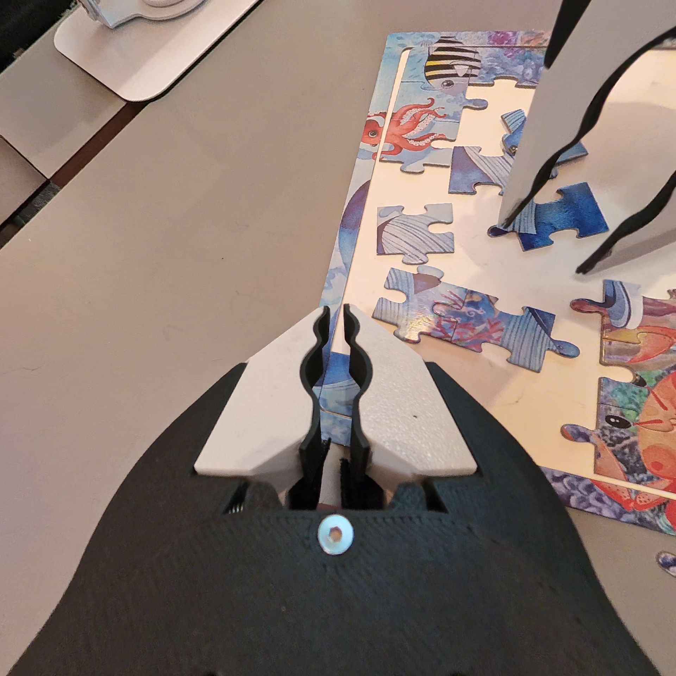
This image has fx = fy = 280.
Question: From where this photo was taken, how far away is the spot at pixel (x=77, y=381)? Answer in cm.
Answer: Estimated at 18.9 cm.

Question: Could you figure out which of the spot at pixel (x=17, y=43) and the spot at pixel (x=252, y=456) is farther away?
Answer: My answer is the spot at pixel (x=17, y=43).

Question: How far is the spot at pixel (x=453, y=157) from me, looking through this camera? Answer in cm.
Answer: About 18.7 cm.

Question: what's the real distance the spot at pixel (x=453, y=157) to the spot at pixel (x=489, y=440)
Answer in cm.
Answer: Just about 19.0 cm.

Question: Along the viewing direction, how far away is the spot at pixel (x=609, y=476)? Answer in cm.
Answer: I'd estimate 13.6 cm.

Question: Check whether the spot at pixel (x=380, y=237) lies at a greater depth than the spot at pixel (x=489, y=440).
Answer: Yes

